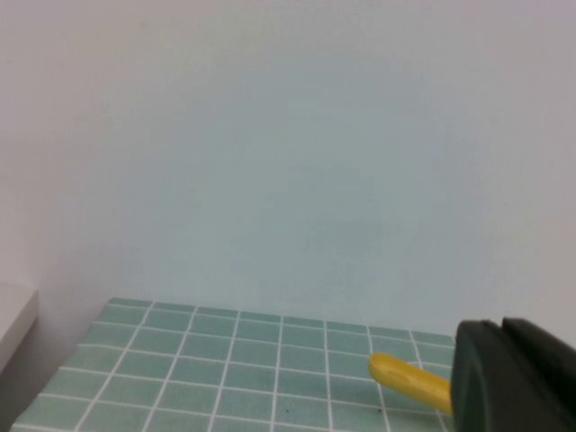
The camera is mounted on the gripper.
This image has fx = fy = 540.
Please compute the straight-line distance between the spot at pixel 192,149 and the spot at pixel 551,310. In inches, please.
15.7in

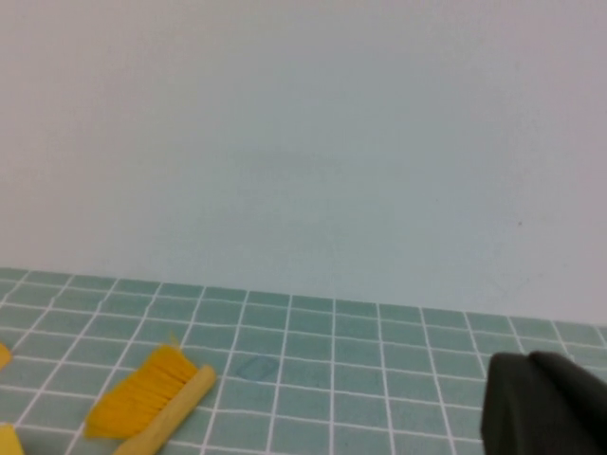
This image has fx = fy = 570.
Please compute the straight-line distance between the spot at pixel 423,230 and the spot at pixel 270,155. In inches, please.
6.8in

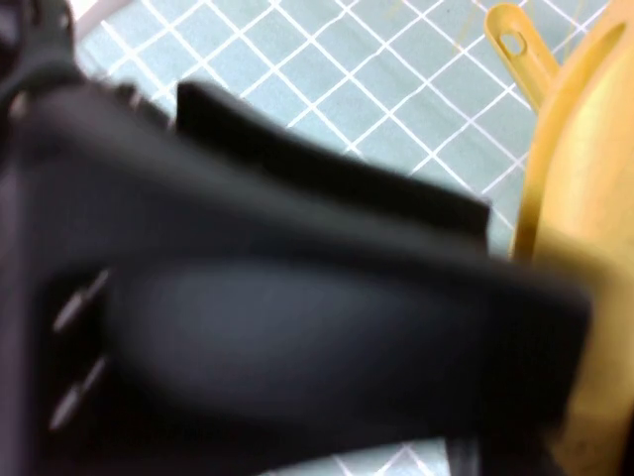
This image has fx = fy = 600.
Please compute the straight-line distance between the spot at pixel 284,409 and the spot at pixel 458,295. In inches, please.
1.0in

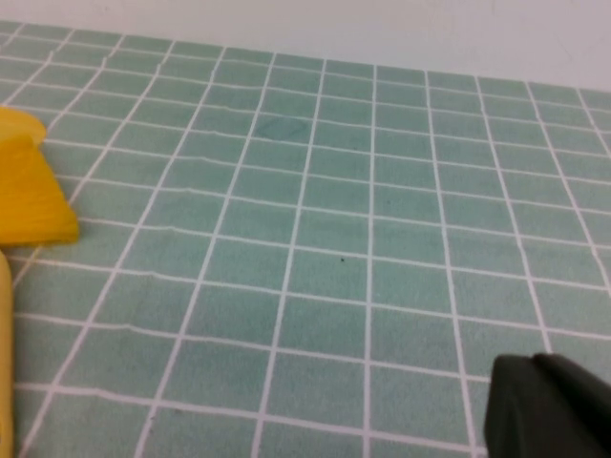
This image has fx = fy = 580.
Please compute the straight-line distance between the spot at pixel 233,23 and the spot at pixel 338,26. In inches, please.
3.8in

